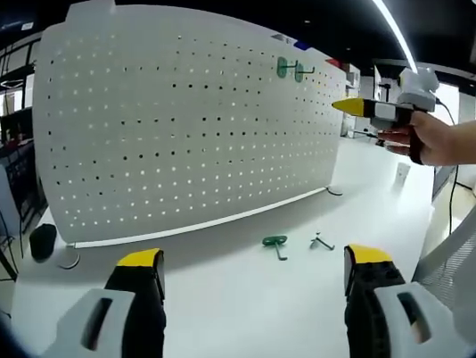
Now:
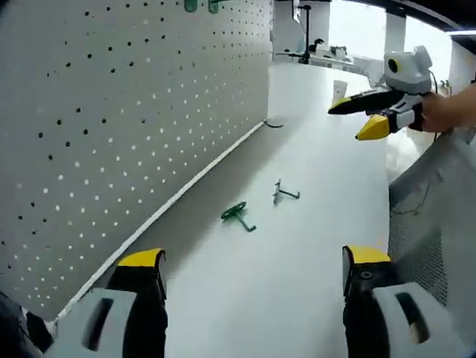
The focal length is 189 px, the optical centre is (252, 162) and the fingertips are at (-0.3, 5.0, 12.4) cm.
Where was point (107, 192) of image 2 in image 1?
[173, 186]
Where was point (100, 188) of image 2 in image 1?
[168, 181]
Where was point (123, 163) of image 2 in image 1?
[190, 173]
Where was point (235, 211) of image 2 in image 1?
[275, 241]
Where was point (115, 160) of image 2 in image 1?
[185, 167]
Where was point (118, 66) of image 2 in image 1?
[206, 101]
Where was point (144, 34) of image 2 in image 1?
[240, 84]
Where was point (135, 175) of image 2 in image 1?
[197, 186]
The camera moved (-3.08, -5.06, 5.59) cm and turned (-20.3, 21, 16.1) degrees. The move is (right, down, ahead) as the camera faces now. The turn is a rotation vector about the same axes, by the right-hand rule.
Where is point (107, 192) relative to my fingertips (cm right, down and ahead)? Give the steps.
Match in image 1: (173, 186)
Lens distortion: too large to triangulate
Depth by eye ≈ 18.6 cm
Right of the camera ≈ -18.5 cm
Down from the camera ≈ 3.8 cm
Offset = (right, down, depth) - fingertips = (-18.5, 3.8, 18.6) - (-0.3, 5.0, 12.4) = (-18.2, -1.2, 6.2) cm
Between the fingers? no
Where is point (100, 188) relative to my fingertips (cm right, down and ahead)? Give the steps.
Match in image 1: (168, 181)
Lens distortion: too large to triangulate
Depth by eye ≈ 17.5 cm
Right of the camera ≈ -18.8 cm
Down from the camera ≈ 3.2 cm
Offset = (right, down, depth) - fingertips = (-18.8, 3.2, 17.5) - (-0.3, 5.0, 12.4) = (-18.5, -1.8, 5.1) cm
Between the fingers? no
